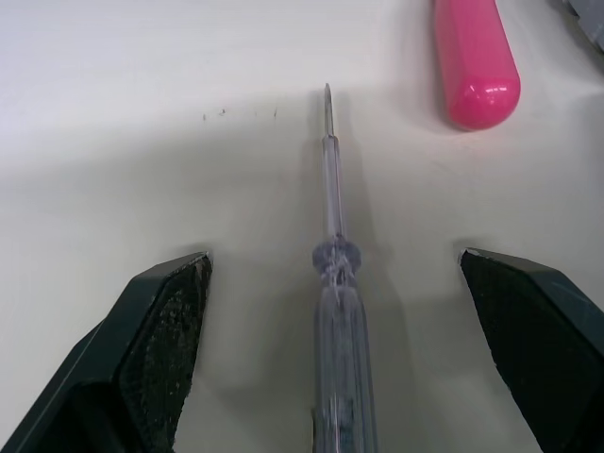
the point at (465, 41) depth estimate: 11.5 centimeters
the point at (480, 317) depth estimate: 8.7 centimeters
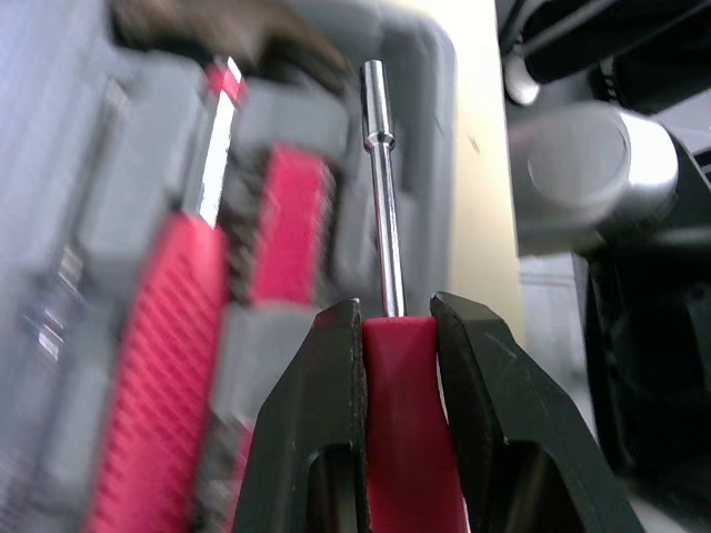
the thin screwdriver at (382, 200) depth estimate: 11.3 centimeters
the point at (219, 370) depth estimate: 10.8 centimeters
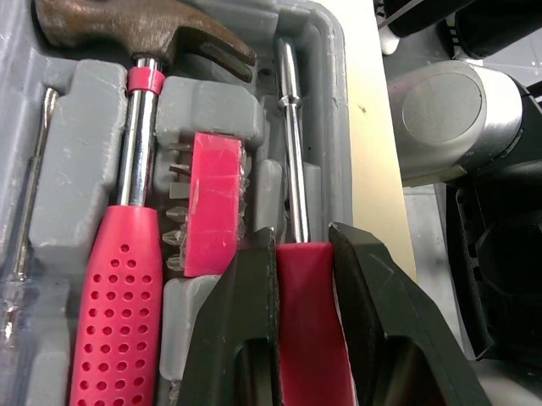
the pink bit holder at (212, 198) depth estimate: 10.4 centimeters
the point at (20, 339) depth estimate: 9.0 centimeters
